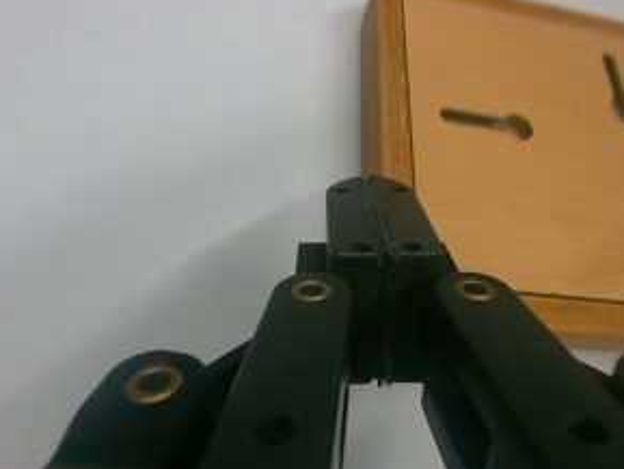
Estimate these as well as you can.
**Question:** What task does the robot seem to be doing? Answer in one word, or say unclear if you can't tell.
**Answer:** Unclear

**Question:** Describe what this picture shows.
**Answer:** A black robot gripper with its jaws together is over a white surface, next to a framed wooden panel with keyhole-shaped slots.

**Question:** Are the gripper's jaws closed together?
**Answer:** Yes, they are closed.

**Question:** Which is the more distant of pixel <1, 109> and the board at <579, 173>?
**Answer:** The board at <579, 173>

